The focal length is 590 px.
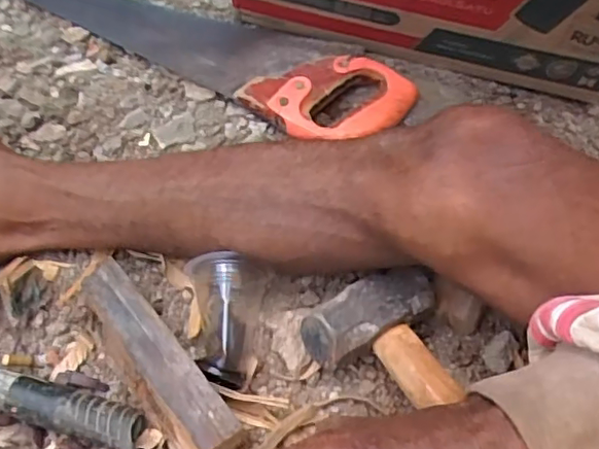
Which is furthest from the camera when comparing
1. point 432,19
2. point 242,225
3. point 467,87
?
point 467,87

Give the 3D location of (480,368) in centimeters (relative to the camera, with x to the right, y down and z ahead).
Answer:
(15.0, 11.9, 49.0)

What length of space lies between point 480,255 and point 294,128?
0.803 feet

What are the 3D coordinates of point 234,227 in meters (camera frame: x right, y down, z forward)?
(-0.048, 0.002, 0.435)

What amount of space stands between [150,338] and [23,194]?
0.156 m

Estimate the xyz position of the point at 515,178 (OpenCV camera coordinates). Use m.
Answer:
(0.133, -0.028, 0.362)

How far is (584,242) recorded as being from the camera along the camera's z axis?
1.169 feet

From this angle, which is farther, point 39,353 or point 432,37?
point 432,37

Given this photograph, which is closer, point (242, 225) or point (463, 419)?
point (463, 419)

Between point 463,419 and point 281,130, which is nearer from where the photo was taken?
point 463,419

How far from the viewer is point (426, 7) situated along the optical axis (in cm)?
56.9

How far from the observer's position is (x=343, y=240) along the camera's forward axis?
1.385ft

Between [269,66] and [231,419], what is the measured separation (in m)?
0.359

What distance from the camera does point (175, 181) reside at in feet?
1.456

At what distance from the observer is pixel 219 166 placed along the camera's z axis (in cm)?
44.3

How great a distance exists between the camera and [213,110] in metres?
0.590

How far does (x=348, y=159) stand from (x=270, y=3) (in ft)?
0.871

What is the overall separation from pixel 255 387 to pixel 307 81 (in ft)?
0.961

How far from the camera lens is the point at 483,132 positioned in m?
0.369

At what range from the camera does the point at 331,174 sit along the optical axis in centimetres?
41.7

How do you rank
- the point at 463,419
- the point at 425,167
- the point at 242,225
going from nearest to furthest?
the point at 463,419
the point at 425,167
the point at 242,225

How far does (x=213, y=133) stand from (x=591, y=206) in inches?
13.82

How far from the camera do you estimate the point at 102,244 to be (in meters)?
0.484
